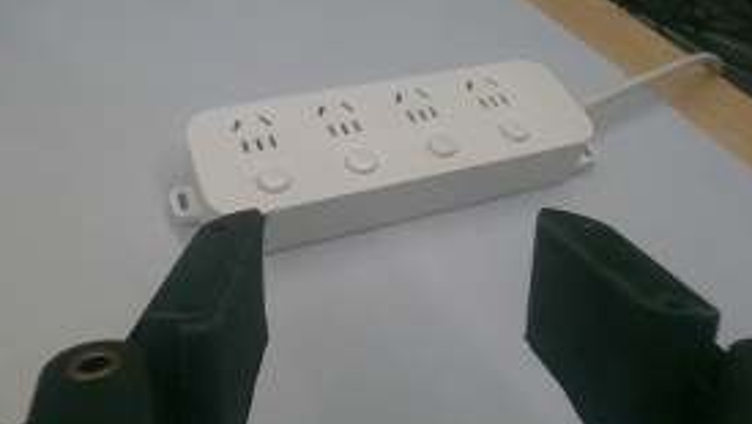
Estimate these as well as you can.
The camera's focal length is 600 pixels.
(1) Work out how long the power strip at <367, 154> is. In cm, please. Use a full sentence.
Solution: Lengthwise, the power strip at <367, 154> comes in at around 21.2 centimeters.
